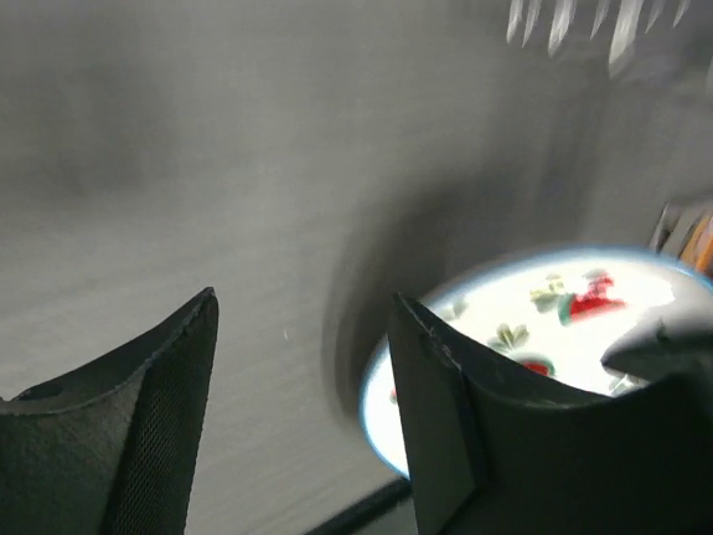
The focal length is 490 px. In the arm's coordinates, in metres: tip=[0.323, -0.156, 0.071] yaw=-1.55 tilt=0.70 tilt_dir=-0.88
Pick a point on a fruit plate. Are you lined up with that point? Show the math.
Fruit plate: at (552, 310)
Going straight down, the gripper lands at: (219, 226)
Offset right in the image ≈ 0.169 m
Offset up in the image ≈ -0.075 m
Image right, in the arm's axes = (cos(yaw), sin(yaw)) = (cos(-1.55), sin(-1.55)) = (0.021, -1.000)
Image up, in the arm's axes = (-sin(yaw), cos(yaw)) = (1.000, 0.021)
Move = offset right × image right + offset up × image up = 0.169 × (0.021, -1.000) + (-0.075) × (1.000, 0.021) = (-0.071, -0.171) m
Goal = tip + move = (0.323, -0.156) + (-0.071, -0.171) = (0.252, -0.327) m
Length of the move = √((-0.071)² + (-0.171)²) = 0.185 m
Lined up (within 0.02 m)? 0.185 ≥ 0.02, so no
